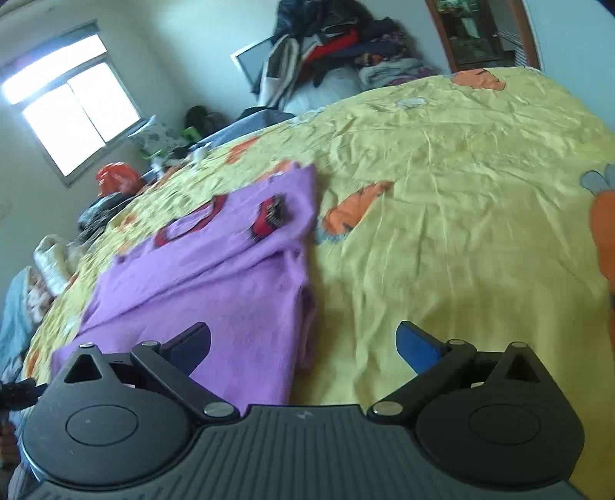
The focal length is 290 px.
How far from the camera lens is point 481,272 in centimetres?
15.9

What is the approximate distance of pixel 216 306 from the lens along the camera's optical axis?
0.861ft

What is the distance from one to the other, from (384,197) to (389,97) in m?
0.355

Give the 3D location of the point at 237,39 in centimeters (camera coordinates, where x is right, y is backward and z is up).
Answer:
(-63.0, -204.6, 203.7)

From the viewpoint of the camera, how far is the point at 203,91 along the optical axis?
8.453 feet

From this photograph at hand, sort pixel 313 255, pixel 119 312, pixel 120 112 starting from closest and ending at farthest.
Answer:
pixel 313 255 → pixel 119 312 → pixel 120 112

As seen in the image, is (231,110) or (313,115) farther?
(231,110)

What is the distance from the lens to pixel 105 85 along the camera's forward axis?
6.309 feet

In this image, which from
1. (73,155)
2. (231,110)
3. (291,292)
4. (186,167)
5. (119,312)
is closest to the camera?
(291,292)

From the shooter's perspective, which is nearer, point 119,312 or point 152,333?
point 152,333

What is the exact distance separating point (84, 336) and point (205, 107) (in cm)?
303.3

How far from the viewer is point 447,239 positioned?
191 millimetres

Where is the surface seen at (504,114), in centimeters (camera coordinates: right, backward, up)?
(25.4, -26.7, 18.6)

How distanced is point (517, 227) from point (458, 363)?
14.7 cm

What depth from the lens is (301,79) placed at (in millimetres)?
1696

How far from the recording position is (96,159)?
1.949 metres

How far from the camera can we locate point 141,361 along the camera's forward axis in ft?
0.240

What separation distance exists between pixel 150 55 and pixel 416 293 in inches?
141.07

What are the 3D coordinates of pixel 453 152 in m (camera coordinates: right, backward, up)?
(0.157, -0.263, 0.115)

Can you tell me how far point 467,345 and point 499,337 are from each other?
0.213ft

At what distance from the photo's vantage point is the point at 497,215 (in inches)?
7.08

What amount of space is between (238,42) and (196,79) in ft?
2.221

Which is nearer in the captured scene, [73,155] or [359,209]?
[359,209]
